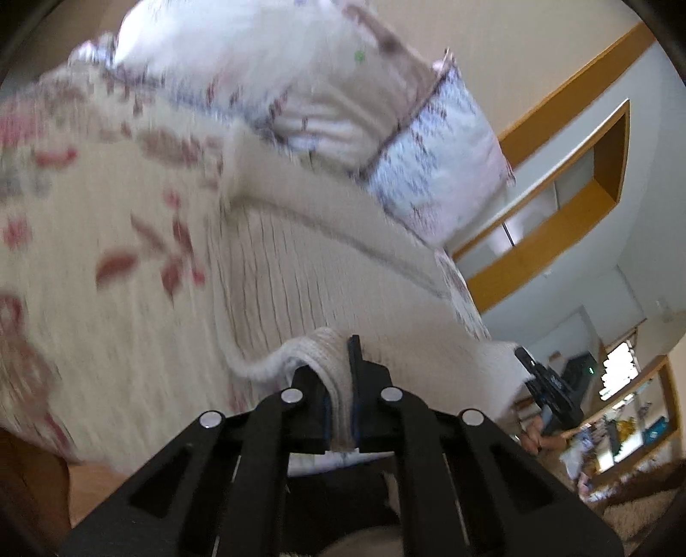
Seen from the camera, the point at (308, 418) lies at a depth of 72 millimetres.
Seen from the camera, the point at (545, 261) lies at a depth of 1425 millimetres.
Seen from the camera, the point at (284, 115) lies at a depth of 333 millimetres.
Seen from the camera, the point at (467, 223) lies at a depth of 701 millimetres.
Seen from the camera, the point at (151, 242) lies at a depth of 145 millimetres.
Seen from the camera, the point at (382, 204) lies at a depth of 586 millimetres.
